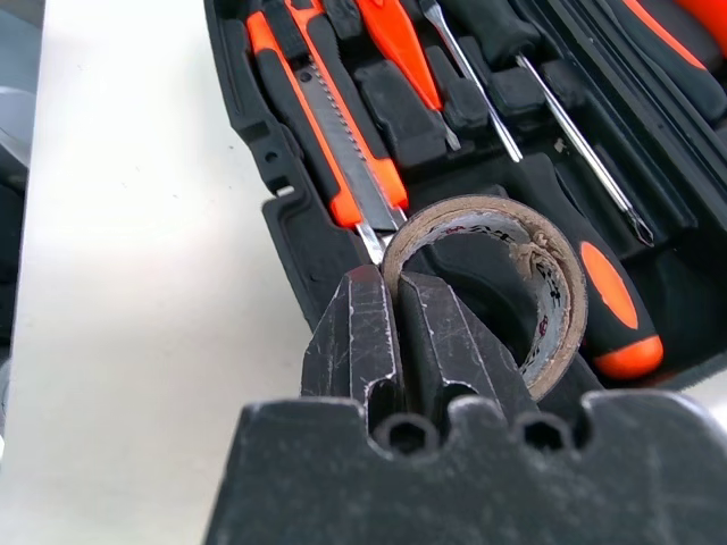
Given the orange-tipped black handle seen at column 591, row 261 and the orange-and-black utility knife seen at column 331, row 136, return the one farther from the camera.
Looks like the orange-and-black utility knife.

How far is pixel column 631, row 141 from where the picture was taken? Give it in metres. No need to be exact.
Looks like 0.17 metres.

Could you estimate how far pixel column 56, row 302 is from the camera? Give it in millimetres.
Roughly 183 millimetres.

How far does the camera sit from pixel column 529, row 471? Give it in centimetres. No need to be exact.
It's about 5 centimetres away.

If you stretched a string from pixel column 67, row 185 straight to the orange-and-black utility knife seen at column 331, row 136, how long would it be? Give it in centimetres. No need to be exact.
Roughly 13 centimetres in a straight line.

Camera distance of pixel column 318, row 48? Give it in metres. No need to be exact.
Roughly 0.19 metres from the viewpoint.

